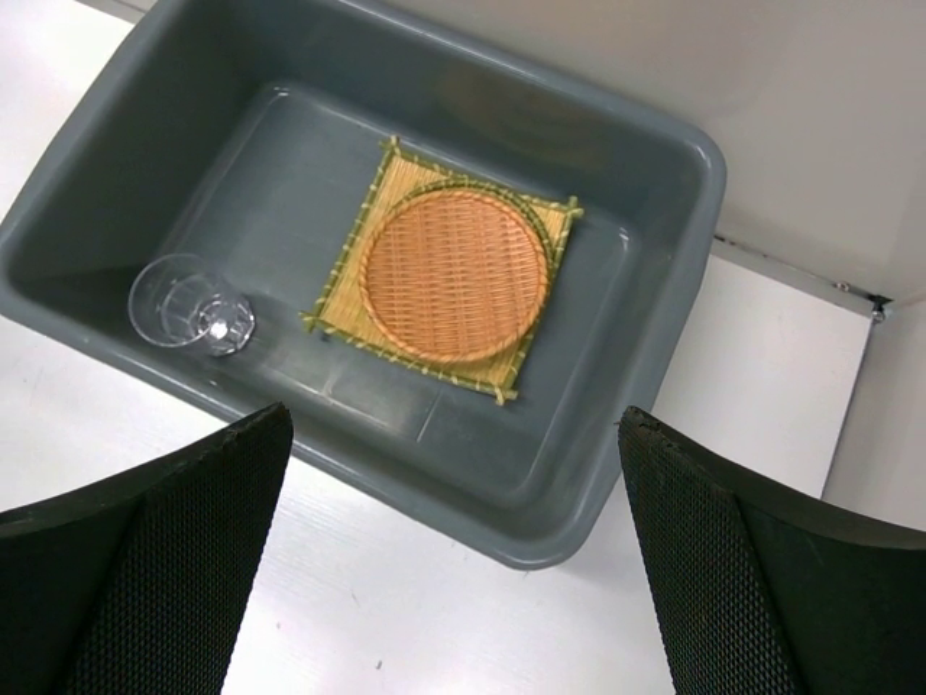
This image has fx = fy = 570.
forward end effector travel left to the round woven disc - 32.0cm
